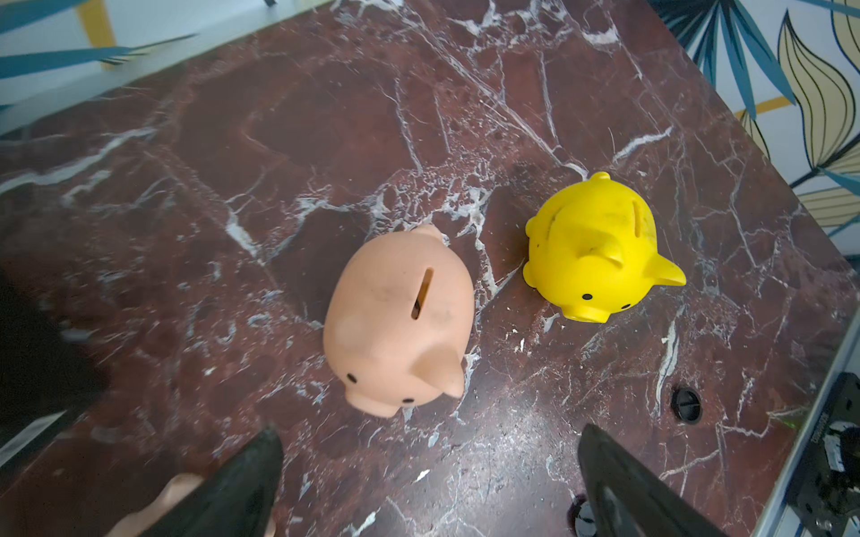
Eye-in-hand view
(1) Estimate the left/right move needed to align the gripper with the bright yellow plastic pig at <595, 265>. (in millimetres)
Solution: 129 mm right
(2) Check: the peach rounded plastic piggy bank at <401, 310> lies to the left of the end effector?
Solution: Yes
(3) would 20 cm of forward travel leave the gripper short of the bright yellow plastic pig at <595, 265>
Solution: No
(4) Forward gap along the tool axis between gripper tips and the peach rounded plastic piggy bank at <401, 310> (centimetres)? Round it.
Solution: 9 cm
